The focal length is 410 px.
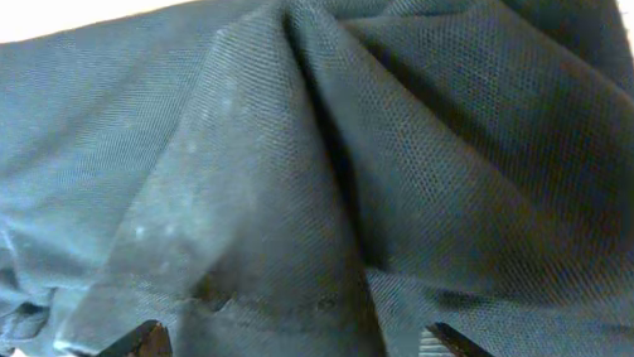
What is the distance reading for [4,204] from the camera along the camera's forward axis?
6.94 inches

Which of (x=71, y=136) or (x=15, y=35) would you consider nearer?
(x=71, y=136)

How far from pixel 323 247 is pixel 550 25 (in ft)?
0.253

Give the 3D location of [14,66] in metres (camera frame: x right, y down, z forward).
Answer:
(-0.126, -0.047, 0.164)

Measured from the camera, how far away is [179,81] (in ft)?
0.460

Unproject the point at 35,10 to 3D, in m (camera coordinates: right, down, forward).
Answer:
(-0.120, -0.072, 0.169)

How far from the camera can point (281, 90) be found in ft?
0.331

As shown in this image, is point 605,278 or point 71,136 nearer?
point 605,278

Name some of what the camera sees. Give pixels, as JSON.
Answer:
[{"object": "black fabric", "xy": [398, 158]}]

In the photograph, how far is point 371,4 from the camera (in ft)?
0.380

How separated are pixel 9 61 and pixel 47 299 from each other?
0.120m

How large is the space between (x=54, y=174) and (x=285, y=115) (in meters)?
0.116

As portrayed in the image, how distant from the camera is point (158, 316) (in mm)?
111

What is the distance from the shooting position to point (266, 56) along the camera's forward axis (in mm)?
101

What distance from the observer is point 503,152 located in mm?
105

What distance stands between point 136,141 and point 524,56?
125mm

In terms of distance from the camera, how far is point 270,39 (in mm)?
101

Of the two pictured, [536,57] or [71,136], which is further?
[71,136]
